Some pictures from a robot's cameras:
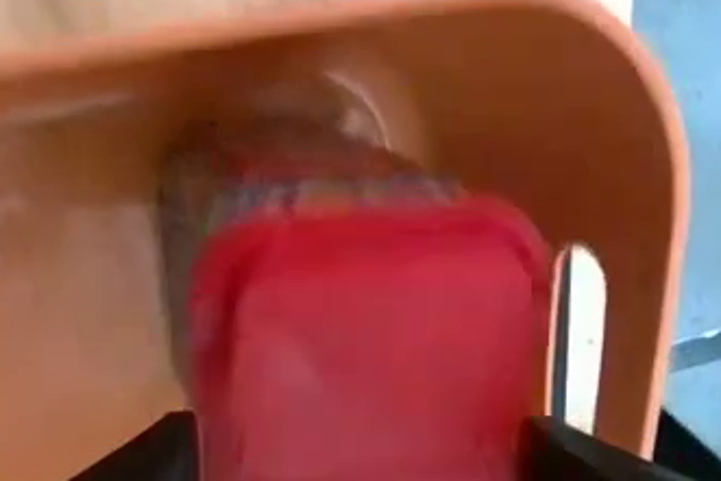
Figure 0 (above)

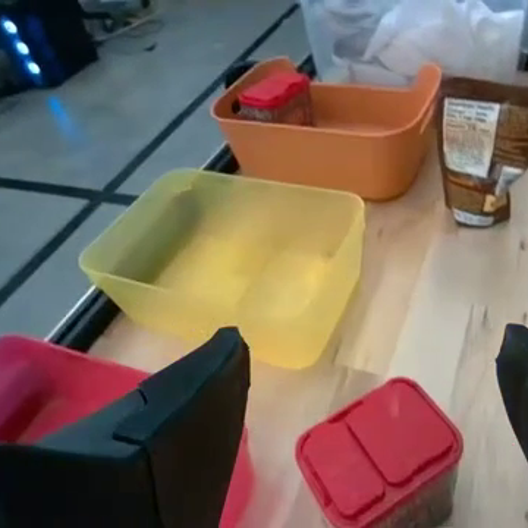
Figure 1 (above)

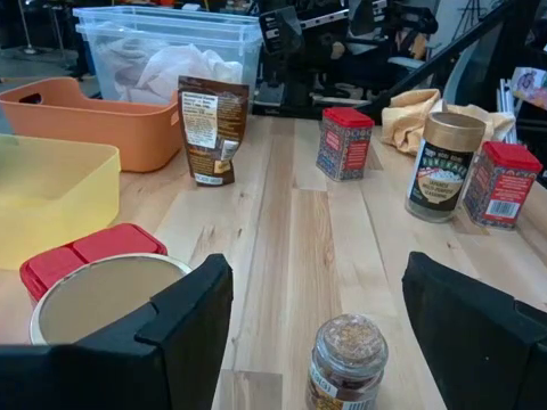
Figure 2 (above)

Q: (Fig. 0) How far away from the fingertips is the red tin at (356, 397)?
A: It measures 14mm.
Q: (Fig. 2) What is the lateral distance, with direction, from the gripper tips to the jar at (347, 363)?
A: 23mm to the right or so.
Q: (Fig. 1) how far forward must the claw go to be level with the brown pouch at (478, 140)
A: 289mm along the approach axis.
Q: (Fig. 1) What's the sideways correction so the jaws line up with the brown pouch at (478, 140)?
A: 107mm to the right or so.
